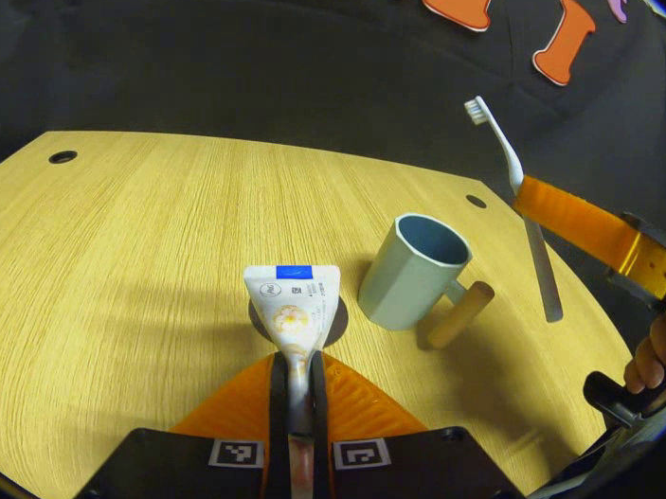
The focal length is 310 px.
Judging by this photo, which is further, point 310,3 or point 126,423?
point 310,3

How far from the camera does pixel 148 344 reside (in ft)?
0.619

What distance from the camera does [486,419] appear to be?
0.707 ft

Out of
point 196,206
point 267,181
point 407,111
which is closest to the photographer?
point 196,206

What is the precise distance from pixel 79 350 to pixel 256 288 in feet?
0.567

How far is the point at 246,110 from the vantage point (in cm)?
47.7

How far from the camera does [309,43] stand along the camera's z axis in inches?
15.13

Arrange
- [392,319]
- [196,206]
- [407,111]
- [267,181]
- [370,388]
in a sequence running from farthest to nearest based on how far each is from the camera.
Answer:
[407,111], [267,181], [196,206], [392,319], [370,388]

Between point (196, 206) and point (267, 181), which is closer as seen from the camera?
point (196, 206)

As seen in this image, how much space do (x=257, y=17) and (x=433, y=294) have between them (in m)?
0.493

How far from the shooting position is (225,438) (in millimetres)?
73

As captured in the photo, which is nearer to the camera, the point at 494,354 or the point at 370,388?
the point at 370,388

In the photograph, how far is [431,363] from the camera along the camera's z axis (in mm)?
255

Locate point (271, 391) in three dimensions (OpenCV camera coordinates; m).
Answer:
(-0.023, 0.064, 0.107)

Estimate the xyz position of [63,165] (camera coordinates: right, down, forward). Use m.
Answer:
(-0.419, -0.145, 0.319)

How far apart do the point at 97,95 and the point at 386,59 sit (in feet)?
1.757

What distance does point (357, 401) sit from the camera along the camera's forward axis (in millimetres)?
103

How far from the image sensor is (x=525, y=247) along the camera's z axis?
0.505m

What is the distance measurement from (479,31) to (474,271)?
0.496m

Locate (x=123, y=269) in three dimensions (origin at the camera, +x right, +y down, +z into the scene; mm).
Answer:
(-193, 25, 233)

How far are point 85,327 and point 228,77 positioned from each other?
46.9cm

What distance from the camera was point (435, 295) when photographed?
24.6 centimetres

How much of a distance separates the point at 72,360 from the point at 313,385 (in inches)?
7.49
